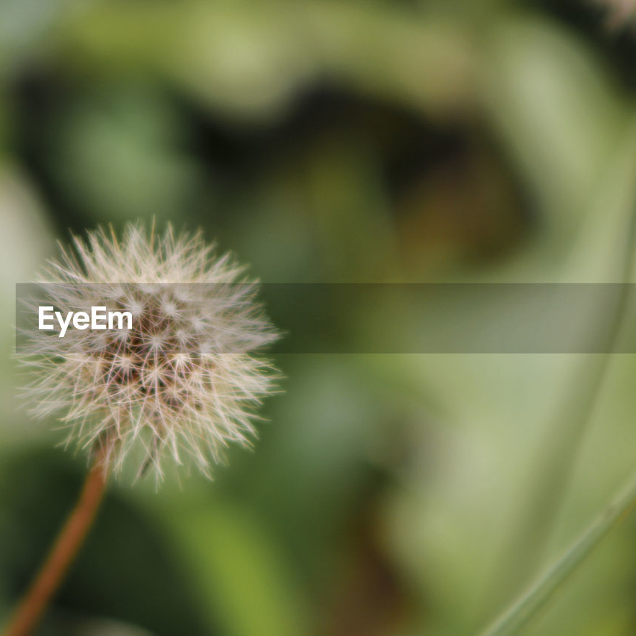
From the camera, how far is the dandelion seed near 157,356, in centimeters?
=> That's 13.7 centimeters.
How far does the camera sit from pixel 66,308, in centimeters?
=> 14.3 centimeters from the camera.
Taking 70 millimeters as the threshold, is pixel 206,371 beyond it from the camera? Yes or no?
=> Yes.
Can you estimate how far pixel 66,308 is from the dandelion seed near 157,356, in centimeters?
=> It comes to 1.3 centimeters.
